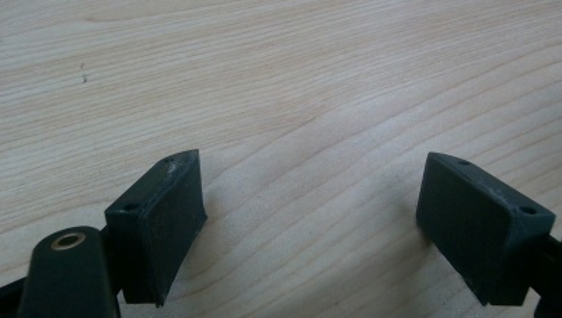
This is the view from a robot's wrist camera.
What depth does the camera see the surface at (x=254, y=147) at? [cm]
Close to 11.7 cm.

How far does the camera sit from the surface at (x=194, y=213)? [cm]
It's 8.5 cm away.

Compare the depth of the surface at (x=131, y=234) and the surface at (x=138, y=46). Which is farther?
The surface at (x=138, y=46) is further.

